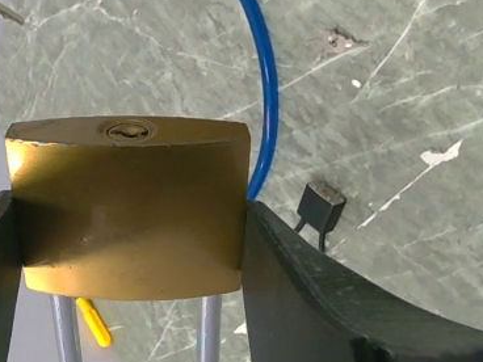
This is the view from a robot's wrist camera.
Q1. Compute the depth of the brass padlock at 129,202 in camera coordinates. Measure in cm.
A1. 12.5 cm

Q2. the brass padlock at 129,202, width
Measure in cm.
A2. 5.4 cm

